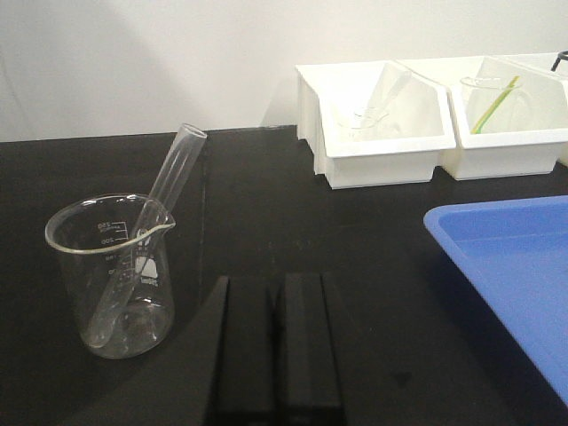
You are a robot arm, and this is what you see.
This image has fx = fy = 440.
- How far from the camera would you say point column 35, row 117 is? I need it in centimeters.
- It's roughly 72.4cm from the lens.
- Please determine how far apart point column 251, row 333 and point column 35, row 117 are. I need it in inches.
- Roughly 29.9in.
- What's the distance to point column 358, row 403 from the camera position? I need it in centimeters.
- The camera is 6.9cm from point column 358, row 403.
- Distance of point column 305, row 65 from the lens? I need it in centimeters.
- 73.5cm or so.
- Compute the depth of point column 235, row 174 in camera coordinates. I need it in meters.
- I'd say 0.596m.
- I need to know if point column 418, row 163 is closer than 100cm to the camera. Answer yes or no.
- yes
